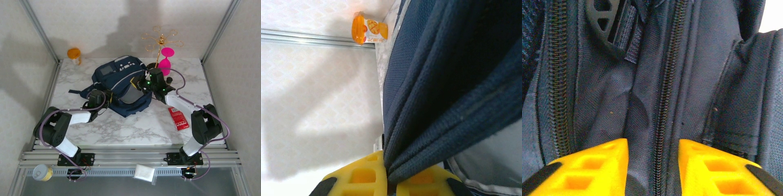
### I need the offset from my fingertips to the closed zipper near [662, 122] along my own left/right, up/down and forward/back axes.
0.5 cm to the right, then 1.8 cm up, then 0.1 cm forward

